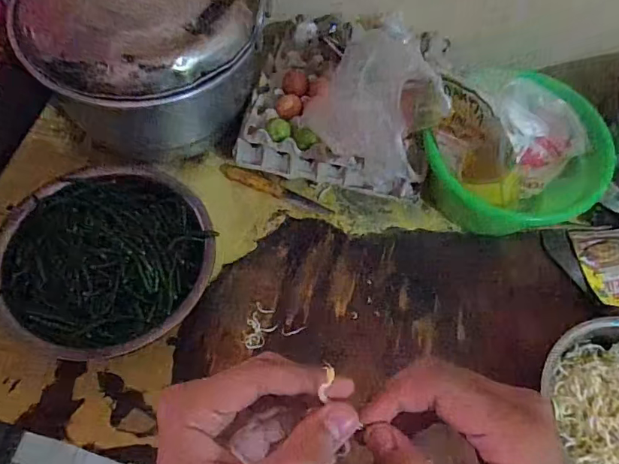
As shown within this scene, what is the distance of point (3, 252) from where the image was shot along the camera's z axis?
0.668 meters

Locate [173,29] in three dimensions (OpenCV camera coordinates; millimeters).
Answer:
(-187, -277, 646)

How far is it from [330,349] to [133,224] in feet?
1.157

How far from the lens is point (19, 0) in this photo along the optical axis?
68.1 cm

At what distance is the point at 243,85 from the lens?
0.820m

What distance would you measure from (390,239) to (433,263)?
0.271ft

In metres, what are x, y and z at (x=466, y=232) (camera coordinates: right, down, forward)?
(0.270, 0.001, 0.843)

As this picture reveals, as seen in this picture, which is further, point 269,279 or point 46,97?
point 46,97

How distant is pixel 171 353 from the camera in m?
0.727

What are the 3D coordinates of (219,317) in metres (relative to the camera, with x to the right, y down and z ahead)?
(-0.143, 0.136, 0.755)

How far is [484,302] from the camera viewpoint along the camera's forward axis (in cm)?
77.8

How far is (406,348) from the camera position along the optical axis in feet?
2.472

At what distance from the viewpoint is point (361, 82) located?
0.705m

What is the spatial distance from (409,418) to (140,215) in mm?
558

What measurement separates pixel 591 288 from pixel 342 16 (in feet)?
2.103

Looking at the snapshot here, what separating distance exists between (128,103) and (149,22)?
11.4 centimetres

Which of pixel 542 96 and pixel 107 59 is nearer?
pixel 107 59

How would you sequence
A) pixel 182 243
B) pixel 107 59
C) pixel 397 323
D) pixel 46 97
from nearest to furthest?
1. pixel 107 59
2. pixel 182 243
3. pixel 397 323
4. pixel 46 97

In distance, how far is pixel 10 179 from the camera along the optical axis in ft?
2.764

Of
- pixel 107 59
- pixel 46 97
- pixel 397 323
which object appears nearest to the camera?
pixel 107 59

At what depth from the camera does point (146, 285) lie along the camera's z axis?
665 mm

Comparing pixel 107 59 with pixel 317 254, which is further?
pixel 317 254

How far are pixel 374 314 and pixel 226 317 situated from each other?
0.238 meters
